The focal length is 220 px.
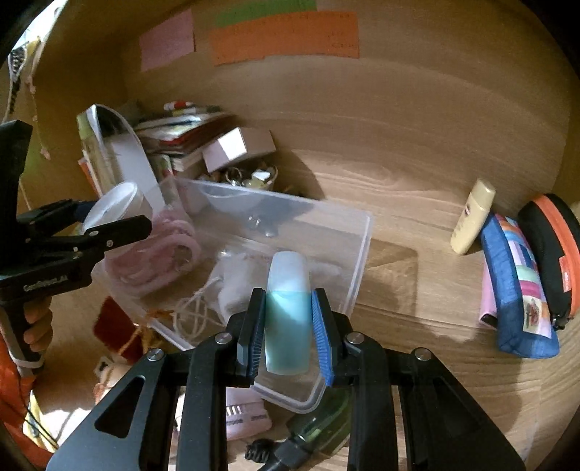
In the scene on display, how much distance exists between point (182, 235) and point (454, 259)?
33.2 centimetres

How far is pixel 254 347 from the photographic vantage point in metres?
0.074

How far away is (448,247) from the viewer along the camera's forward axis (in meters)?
0.245

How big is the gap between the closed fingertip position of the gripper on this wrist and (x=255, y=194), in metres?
0.129

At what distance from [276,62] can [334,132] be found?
121 mm

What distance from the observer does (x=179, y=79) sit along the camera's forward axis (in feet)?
0.885

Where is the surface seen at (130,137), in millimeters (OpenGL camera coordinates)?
(-199, 132, -211)

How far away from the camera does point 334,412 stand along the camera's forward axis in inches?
4.63

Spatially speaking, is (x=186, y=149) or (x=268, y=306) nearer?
(x=268, y=306)

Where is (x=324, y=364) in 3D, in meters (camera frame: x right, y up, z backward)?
(0.014, -0.045, -0.071)

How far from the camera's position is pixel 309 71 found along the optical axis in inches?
8.41

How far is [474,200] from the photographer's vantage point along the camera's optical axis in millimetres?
188

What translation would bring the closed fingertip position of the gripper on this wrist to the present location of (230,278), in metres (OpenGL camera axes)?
(-0.041, 0.010, -0.023)

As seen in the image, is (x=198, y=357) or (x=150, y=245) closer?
(x=198, y=357)

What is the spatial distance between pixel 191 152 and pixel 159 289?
0.176 m

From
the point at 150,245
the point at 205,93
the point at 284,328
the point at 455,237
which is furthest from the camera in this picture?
the point at 205,93

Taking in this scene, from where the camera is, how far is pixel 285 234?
255 mm

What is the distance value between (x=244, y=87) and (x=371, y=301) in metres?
0.313

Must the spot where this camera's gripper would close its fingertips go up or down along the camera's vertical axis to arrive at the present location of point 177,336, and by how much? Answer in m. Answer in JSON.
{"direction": "down", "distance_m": 0.020}

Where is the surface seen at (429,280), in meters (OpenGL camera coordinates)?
(0.161, -0.045, -0.212)

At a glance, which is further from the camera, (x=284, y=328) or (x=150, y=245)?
(x=150, y=245)

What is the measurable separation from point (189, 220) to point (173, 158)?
0.299 feet

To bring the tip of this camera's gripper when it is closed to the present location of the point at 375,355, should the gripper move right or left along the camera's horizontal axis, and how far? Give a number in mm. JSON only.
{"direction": "right", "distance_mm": 29}

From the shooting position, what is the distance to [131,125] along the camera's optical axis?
0.299 metres

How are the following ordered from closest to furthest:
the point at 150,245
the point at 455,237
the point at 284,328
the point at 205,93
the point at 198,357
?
the point at 198,357 < the point at 284,328 < the point at 150,245 < the point at 455,237 < the point at 205,93

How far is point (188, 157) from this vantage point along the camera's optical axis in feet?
0.837

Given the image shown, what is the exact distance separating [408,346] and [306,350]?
12.3cm
